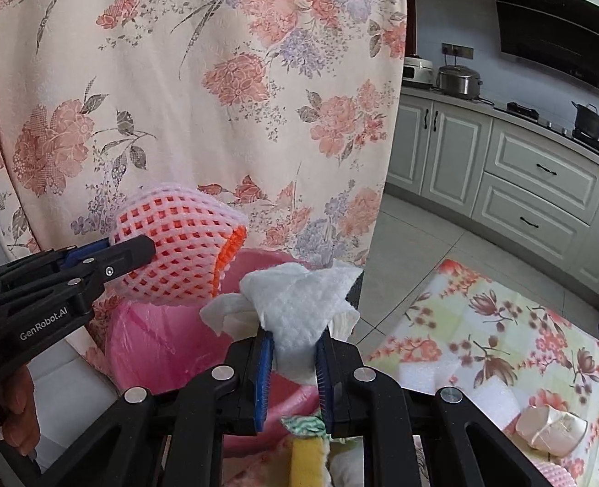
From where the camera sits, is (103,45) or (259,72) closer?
(103,45)

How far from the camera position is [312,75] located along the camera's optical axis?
0.381m

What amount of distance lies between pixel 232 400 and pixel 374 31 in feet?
1.882

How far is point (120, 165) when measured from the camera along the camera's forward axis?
0.874ft

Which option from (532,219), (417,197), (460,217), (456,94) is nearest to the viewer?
(532,219)

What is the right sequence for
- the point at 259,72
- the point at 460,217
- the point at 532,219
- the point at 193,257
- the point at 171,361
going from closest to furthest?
the point at 193,257 < the point at 259,72 < the point at 171,361 < the point at 532,219 < the point at 460,217

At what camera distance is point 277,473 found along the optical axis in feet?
0.654

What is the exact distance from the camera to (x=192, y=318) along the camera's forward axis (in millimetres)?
370

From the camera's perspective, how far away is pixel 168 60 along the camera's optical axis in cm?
24.6

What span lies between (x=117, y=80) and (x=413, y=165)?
5.899ft

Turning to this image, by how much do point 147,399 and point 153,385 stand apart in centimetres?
28.4

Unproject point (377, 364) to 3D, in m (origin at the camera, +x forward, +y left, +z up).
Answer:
(0.296, -0.091, -0.138)

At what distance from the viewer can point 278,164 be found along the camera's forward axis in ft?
1.307

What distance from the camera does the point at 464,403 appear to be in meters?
0.063

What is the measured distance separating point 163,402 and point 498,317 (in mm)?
428

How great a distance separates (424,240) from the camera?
5.024 feet

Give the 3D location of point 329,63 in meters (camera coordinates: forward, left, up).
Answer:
(0.387, -0.050, 0.289)

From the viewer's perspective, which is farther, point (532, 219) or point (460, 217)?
point (460, 217)

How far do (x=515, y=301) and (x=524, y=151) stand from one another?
4.175ft

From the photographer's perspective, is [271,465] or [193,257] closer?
[193,257]

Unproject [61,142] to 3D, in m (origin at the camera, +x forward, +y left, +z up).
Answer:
(0.183, 0.224, 0.098)

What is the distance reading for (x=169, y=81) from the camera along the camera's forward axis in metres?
0.261

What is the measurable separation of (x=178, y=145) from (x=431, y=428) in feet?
1.154
